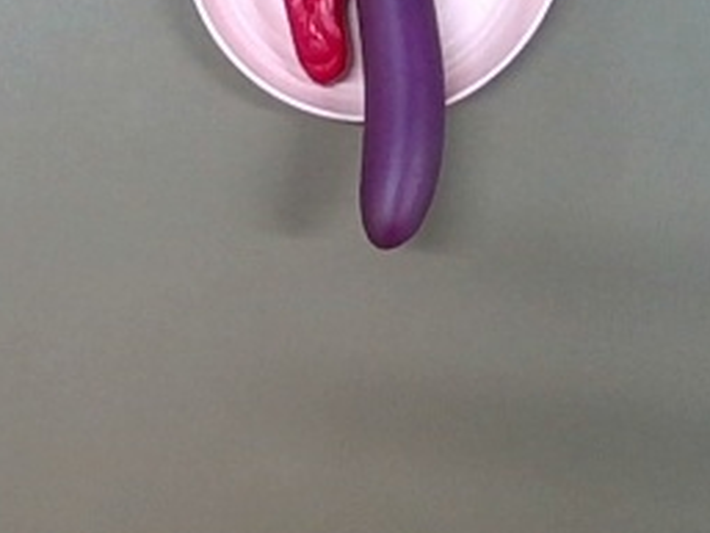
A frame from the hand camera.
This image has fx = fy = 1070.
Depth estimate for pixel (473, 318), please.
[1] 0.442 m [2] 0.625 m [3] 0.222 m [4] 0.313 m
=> [2] 0.625 m
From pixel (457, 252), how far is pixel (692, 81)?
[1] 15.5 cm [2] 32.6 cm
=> [1] 15.5 cm
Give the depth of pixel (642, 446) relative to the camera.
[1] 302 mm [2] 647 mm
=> [2] 647 mm
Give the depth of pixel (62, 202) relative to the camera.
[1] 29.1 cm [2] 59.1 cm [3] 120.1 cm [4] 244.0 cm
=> [2] 59.1 cm
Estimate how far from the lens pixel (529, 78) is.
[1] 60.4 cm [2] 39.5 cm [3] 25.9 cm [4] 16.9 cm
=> [1] 60.4 cm
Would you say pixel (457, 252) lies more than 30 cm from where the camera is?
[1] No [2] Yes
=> [2] Yes
